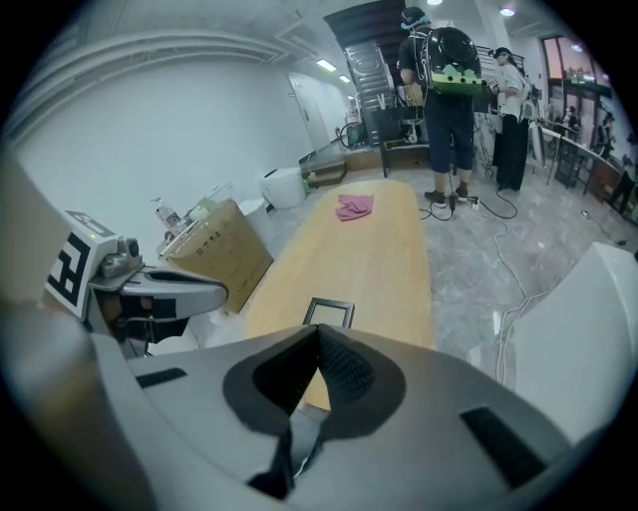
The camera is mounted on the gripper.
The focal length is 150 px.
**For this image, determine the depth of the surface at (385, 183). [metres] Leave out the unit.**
0.729

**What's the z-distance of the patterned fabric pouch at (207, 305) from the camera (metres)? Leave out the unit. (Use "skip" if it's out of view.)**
skip

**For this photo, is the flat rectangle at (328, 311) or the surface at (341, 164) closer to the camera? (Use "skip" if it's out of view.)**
flat rectangle at (328, 311)

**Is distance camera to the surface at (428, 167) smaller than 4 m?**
yes

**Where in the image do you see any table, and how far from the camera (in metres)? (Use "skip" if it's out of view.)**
(389, 250), 0.423 m

